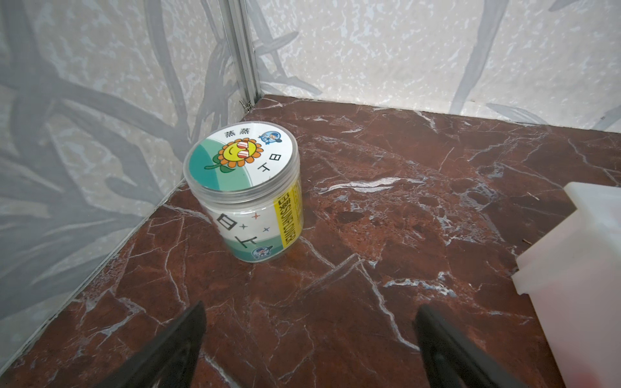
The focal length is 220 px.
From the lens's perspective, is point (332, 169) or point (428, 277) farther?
point (332, 169)

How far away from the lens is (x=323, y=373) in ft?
0.476

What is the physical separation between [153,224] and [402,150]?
1.020ft

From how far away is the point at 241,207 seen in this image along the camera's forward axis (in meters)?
0.144

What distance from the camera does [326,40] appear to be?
1.241 ft

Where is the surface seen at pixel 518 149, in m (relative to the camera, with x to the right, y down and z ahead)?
(0.278, -0.055, 0.290)

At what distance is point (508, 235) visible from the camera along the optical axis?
207 mm

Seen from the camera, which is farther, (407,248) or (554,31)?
(554,31)

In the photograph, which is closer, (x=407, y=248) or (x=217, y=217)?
(x=217, y=217)

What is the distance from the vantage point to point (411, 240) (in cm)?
20.7

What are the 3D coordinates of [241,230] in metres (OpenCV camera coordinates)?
(-0.051, 0.026, 0.164)

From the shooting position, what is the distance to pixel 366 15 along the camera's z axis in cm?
34.0

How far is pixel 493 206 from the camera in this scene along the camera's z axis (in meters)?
0.229

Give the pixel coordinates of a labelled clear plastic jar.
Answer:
(243, 188)

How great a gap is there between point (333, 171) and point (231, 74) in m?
0.295

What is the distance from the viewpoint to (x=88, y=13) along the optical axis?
0.211 m

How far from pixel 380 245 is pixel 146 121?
0.316m

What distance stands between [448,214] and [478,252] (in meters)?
0.042
